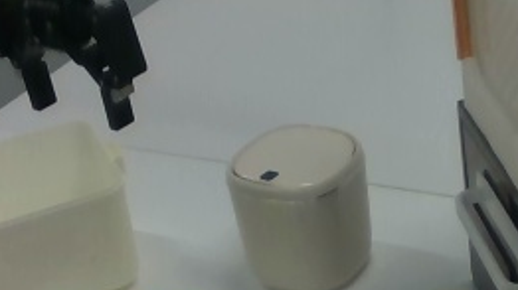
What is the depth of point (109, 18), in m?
0.881
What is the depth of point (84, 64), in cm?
91.0
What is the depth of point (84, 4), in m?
0.901
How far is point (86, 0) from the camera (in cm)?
90.0
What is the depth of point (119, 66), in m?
0.893
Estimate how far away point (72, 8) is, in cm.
89.3
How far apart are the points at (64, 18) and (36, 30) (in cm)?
4.0
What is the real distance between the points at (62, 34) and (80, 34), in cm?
1.3
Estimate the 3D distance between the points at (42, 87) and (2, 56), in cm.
4.0
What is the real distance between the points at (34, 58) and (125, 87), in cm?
10.2
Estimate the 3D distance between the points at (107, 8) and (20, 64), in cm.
12.5
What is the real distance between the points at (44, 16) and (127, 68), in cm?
7.9
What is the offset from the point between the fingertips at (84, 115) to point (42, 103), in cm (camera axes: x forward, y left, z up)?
1.9, 3.8, 1.2
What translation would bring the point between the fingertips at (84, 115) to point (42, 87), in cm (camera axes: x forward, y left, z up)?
1.5, 3.7, 2.4
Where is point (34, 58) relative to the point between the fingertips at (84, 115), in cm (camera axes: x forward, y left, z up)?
0.4, 4.1, 4.7
